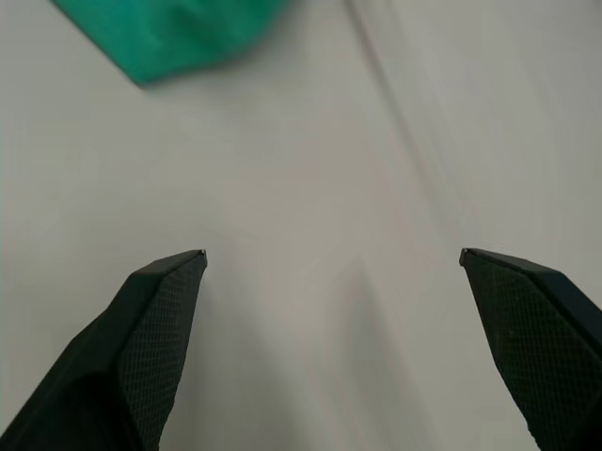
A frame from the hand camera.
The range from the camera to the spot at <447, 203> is 19.3 cm.
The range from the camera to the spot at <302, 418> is 12.5 cm.
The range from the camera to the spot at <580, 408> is 6.1 cm.
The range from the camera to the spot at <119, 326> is 6.1 cm.
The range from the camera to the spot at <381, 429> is 14.0 cm.
